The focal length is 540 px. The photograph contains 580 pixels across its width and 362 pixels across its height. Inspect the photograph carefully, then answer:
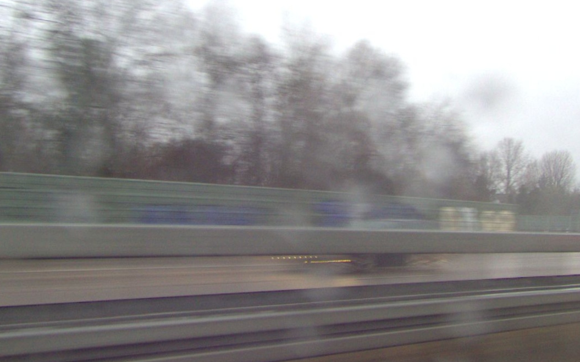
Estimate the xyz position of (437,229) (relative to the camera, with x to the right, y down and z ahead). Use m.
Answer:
(1.24, 0.40, 4.62)

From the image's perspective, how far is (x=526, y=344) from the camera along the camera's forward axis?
5.97 meters

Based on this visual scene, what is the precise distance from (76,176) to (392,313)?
52.7ft

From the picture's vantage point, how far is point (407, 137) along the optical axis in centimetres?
3051

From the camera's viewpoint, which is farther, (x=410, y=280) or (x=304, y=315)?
(x=410, y=280)

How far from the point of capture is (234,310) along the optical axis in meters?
3.79

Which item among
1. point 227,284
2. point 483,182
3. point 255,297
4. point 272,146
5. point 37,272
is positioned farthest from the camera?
point 483,182

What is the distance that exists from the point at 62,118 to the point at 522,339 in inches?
744

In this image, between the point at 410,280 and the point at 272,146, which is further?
the point at 272,146

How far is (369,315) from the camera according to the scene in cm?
384

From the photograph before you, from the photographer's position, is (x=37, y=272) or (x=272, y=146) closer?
(x=37, y=272)

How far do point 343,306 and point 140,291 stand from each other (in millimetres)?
1448

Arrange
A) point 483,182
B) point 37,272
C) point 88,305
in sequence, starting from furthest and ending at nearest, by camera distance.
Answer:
point 483,182
point 88,305
point 37,272

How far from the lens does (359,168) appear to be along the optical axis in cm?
2784

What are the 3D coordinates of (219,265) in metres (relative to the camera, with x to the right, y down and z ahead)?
(-0.44, 0.50, 3.33)

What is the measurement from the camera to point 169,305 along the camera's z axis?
378 centimetres

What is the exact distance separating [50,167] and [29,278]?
783 inches

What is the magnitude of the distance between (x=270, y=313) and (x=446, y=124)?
3123 cm

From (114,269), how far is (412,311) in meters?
2.21

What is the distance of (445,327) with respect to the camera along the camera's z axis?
424 centimetres

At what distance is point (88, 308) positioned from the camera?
346cm

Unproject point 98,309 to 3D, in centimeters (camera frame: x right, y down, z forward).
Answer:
(-129, 83, 351)

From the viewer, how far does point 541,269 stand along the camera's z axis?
5.76 meters
